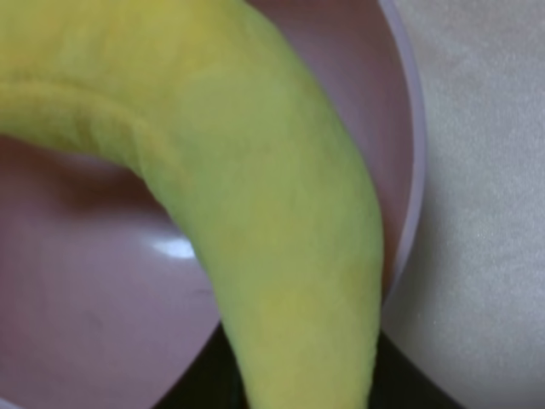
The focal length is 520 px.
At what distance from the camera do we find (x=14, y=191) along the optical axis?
0.599 ft

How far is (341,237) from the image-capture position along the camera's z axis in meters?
0.102

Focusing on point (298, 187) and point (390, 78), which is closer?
point (298, 187)

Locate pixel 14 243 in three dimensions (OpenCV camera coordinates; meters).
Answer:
(-0.088, 0.013, 0.178)

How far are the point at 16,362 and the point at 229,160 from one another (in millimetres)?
95

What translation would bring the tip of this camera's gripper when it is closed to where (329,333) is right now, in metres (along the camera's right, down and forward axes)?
(0.007, -0.007, -0.026)

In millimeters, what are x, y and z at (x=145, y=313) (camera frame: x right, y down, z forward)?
(-44, 37, 179)

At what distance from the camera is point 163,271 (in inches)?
7.48

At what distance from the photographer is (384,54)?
12.7cm

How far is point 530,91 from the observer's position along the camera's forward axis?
18.6cm

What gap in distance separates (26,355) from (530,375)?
6.88 inches

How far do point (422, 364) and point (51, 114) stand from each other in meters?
0.100

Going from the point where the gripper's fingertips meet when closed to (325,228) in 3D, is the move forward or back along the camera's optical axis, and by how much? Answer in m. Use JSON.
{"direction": "back", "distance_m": 0.019}

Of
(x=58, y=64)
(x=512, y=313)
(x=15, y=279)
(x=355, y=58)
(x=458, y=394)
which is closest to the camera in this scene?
(x=458, y=394)

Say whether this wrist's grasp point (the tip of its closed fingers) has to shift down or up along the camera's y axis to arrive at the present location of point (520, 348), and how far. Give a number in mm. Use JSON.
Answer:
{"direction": "down", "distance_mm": 23}

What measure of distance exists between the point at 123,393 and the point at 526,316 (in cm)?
16.0

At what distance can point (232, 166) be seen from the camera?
0.107 meters

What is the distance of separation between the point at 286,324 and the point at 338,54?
0.087 m

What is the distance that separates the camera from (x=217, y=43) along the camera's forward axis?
11.2 cm

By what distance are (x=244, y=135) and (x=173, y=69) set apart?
2.2 cm

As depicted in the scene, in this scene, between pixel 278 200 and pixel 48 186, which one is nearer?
pixel 278 200

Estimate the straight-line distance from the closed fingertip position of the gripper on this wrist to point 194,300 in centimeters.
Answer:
7.0

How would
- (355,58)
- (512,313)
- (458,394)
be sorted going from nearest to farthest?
(458,394), (355,58), (512,313)

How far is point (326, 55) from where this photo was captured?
0.512 feet

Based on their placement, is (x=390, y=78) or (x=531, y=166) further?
(x=531, y=166)

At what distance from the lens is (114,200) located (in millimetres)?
194

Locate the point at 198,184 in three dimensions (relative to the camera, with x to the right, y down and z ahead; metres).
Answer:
(-0.016, -0.004, 0.111)
